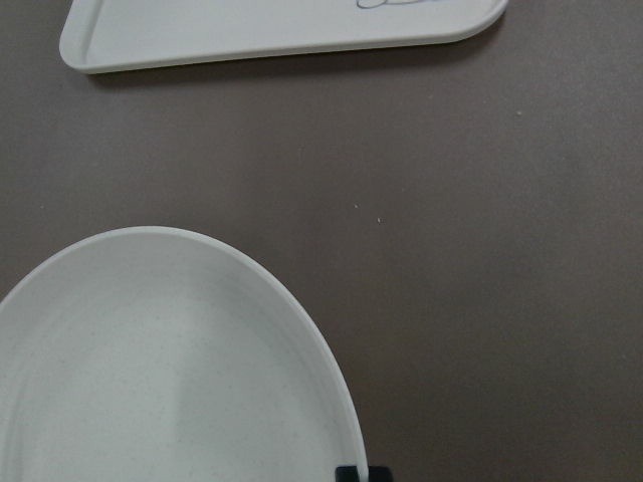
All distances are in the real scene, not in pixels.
Euclidean distance point 155,440 to point 26,348: 7.6 centimeters
camera depth of point 391,197: 24.0 centimeters
distance from camera to point 26,348: 22.1 centimeters
point 218,39 z-depth: 30.7 centimeters
point 138,47 camera range: 32.6 centimeters
